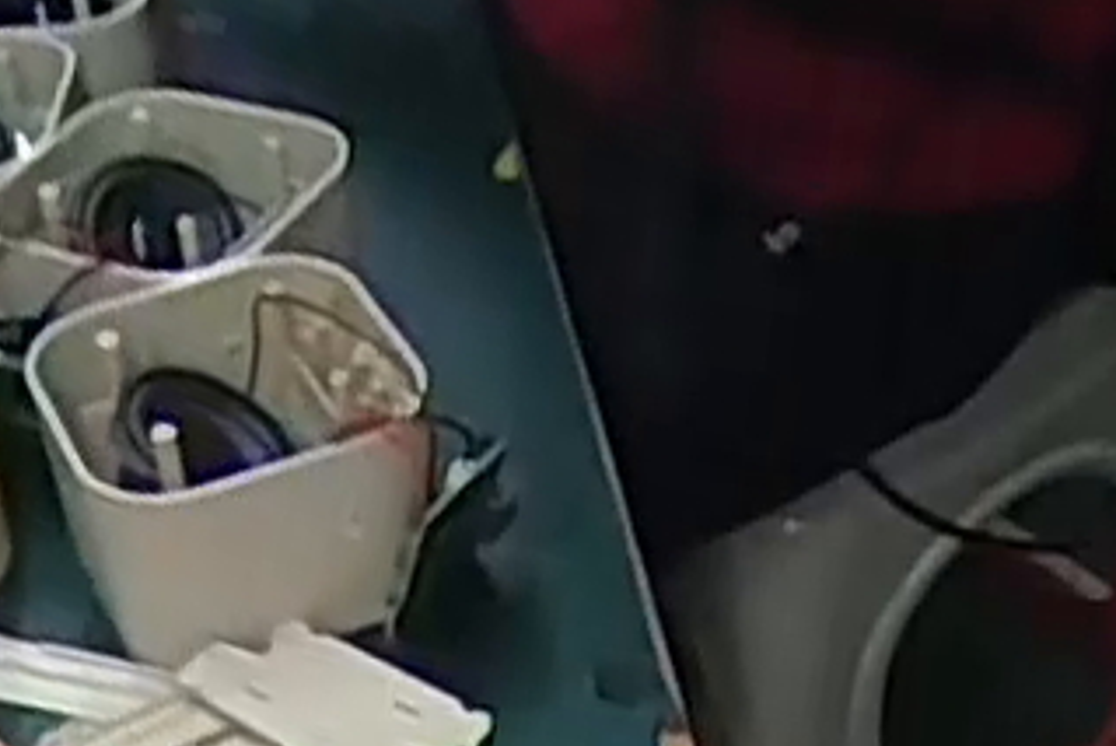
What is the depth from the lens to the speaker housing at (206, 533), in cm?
58.0
